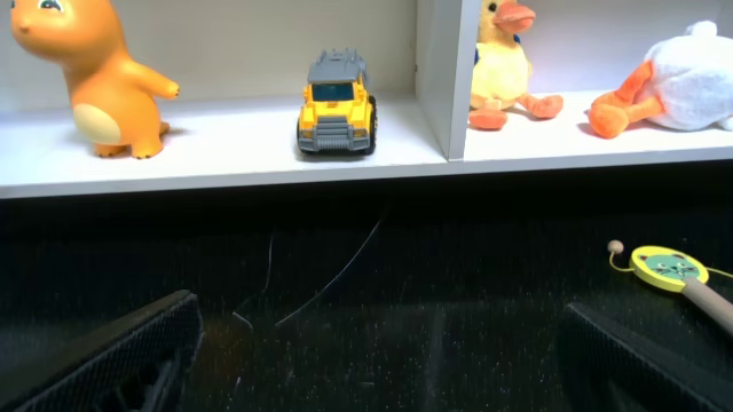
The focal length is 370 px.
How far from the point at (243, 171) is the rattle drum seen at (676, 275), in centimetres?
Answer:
34.4 cm
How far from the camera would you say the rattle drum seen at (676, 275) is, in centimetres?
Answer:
28.0 cm
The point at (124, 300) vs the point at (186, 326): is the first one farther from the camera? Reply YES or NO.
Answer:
YES
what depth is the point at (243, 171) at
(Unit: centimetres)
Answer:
29.6 cm
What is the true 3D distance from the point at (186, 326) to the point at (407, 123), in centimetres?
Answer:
30.8 cm
